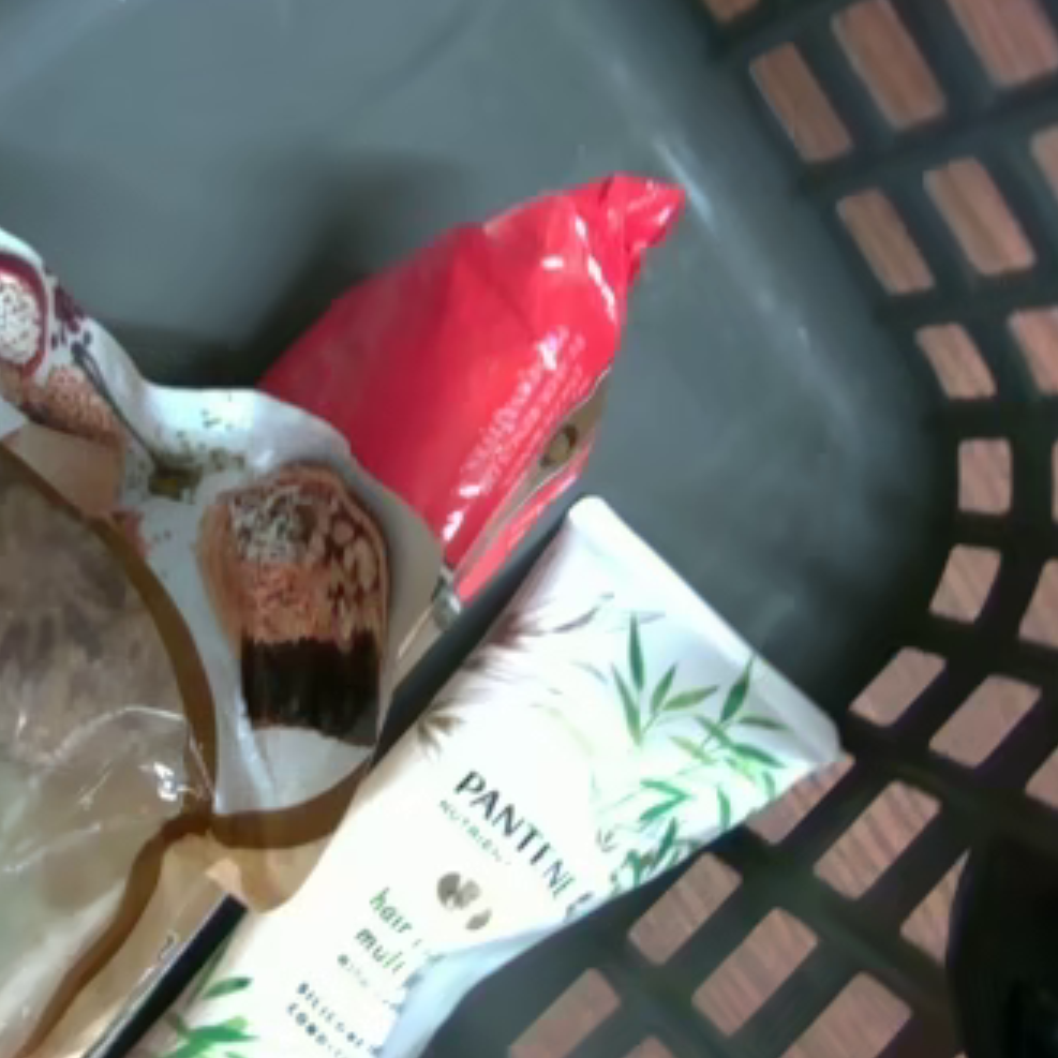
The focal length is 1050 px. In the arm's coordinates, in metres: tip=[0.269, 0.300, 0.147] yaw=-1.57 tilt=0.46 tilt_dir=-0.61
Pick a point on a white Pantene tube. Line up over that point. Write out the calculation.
White Pantene tube: at (615, 731)
Going straight down, the gripper lands at: (282, 739)
Error right in the picture ~ 0.075 m
Error up in the picture ~ -0.017 m
Picture right, in the arm's axes = (cos(yaw), sin(yaw)) = (cos(-1.57), sin(-1.57)) = (0.001, -1.000)
Picture up, in the arm's axes = (-sin(yaw), cos(yaw)) = (1.000, 0.001)
Move = error right * picture right + error up * picture up = 0.075 * (0.001, -1.000) + (-0.017) * (1.000, 0.001) = (-0.017, -0.075) m
Target = tip + move = (0.269, 0.300) + (-0.017, -0.075) = (0.252, 0.225) m
Distance to move = sqrt((-0.017)**2 + (-0.075)**2) = 0.077 m
Lined up before moving (within 0.02 m)? 0.077 >= 0.02, so no
